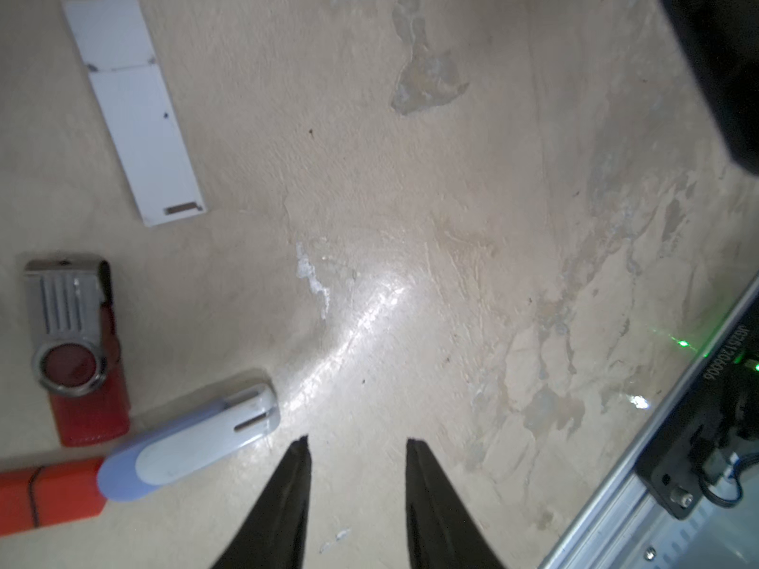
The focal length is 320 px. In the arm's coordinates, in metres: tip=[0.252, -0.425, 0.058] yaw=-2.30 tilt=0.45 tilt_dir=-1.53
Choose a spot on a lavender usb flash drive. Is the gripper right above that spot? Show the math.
Lavender usb flash drive: at (188, 437)
Spot straight below the gripper: (332, 392)
Offset right in the image ≈ -0.052 m
Offset up in the image ≈ -0.003 m
Image right, in the arm's axes = (cos(yaw), sin(yaw)) = (cos(-2.30), sin(-2.30)) = (-0.666, -0.746)
Image up, in the arm's axes = (-sin(yaw), cos(yaw)) = (0.746, -0.666)
Move = offset right × image right + offset up × image up = -0.052 × (-0.666, -0.746) + (-0.003) × (0.746, -0.666) = (0.032, 0.041) m
Target = tip + move = (0.252, -0.425) + (0.032, 0.041) = (0.284, -0.384) m
Length of the move = √(0.032² + 0.041²) = 0.052 m
Lined up (within 0.02 m)? 0.052 ≥ 0.02, so no
